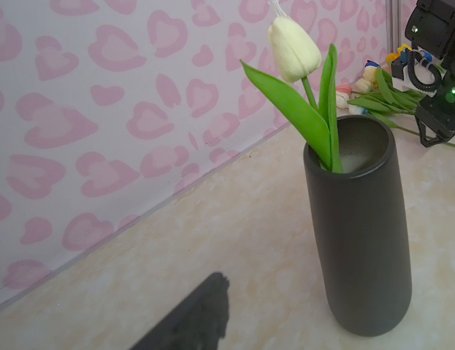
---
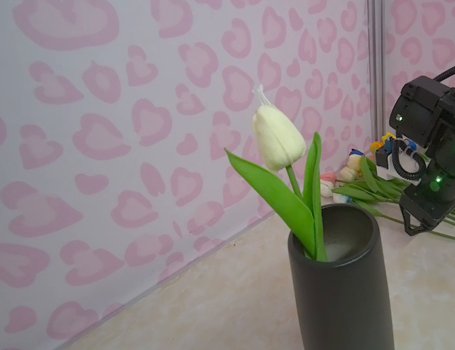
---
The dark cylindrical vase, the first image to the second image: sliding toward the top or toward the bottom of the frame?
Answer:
Toward the bottom.
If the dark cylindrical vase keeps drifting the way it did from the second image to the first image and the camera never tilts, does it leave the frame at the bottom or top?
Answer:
Top.
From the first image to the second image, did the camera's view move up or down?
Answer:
Up.
